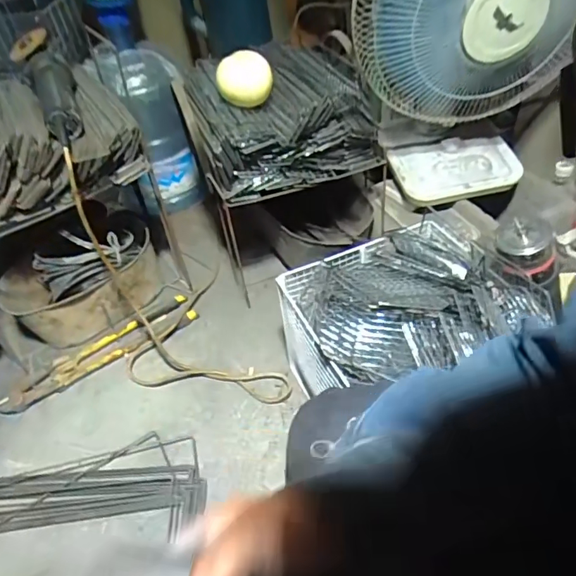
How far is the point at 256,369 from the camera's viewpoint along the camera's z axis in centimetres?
98.8

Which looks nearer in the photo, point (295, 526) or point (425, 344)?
point (295, 526)

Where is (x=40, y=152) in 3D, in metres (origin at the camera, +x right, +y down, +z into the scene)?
(-0.393, -0.215, 0.755)

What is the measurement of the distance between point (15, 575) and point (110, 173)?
2.168 feet

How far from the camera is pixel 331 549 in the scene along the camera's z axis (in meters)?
0.25

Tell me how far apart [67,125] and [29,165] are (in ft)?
0.29

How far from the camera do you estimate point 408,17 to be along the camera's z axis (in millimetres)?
714

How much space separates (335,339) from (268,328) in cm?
38.2

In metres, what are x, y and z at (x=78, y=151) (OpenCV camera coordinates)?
(-0.331, -0.216, 0.751)

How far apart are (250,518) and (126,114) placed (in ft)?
2.41

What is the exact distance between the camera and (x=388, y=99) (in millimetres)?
867

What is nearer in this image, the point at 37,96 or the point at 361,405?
the point at 361,405

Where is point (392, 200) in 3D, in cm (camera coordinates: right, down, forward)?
(21.9, -18.3, 99.2)

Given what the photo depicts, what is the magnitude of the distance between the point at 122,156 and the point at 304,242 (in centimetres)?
39.4

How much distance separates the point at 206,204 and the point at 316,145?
54.9 centimetres

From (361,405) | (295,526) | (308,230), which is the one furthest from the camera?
(308,230)

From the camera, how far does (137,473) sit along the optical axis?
82.7 centimetres

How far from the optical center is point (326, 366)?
696 mm

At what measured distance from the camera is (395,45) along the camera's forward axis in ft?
2.47

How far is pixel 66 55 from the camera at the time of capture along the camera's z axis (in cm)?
186.7

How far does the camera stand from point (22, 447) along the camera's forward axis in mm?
880

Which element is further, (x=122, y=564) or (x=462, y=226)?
(x=462, y=226)

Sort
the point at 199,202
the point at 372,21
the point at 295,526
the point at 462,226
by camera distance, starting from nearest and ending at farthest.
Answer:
the point at 295,526
the point at 372,21
the point at 462,226
the point at 199,202
